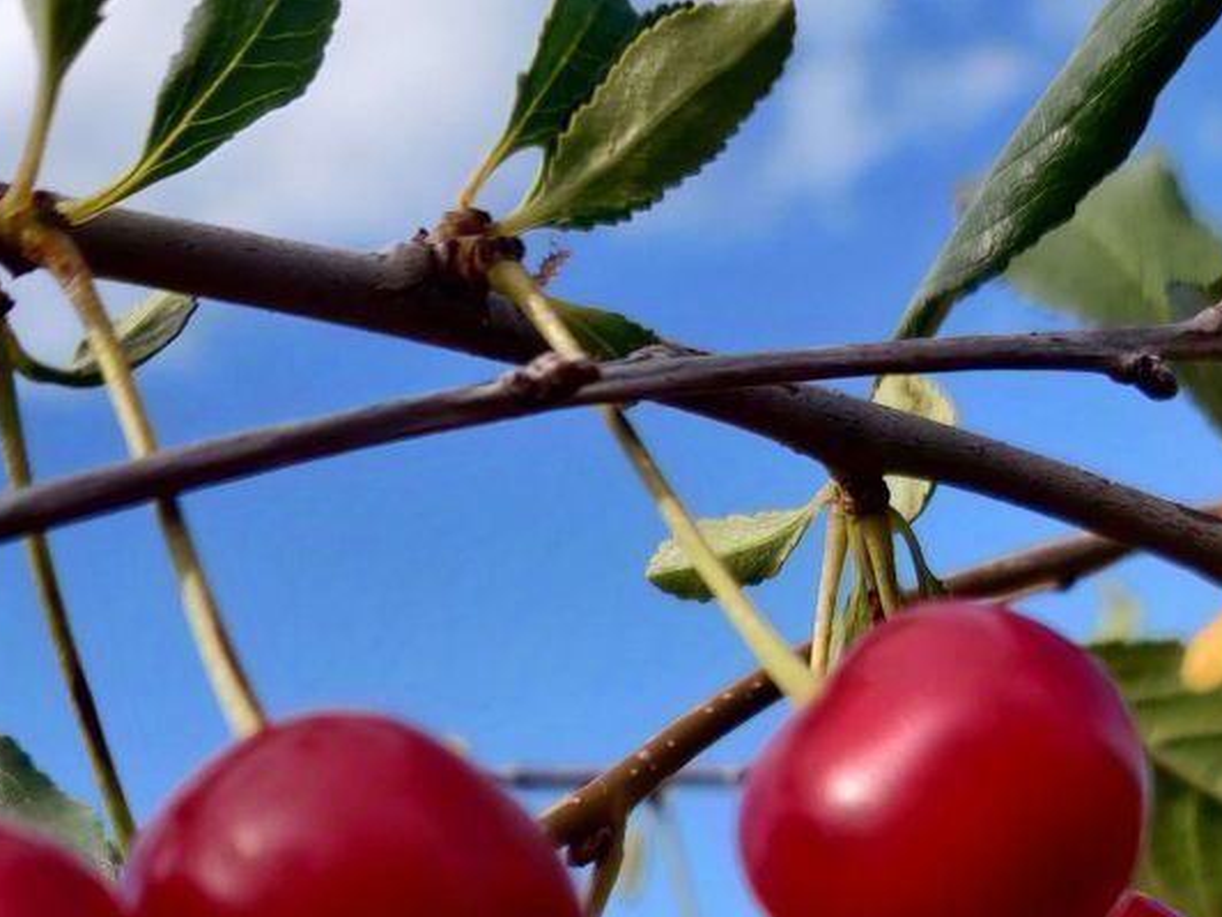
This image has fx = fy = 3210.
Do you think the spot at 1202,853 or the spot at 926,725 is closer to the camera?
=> The spot at 926,725
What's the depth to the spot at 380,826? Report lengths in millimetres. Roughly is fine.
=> Roughly 129 millimeters
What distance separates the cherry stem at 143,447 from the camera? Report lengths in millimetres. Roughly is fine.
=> Roughly 139 millimeters
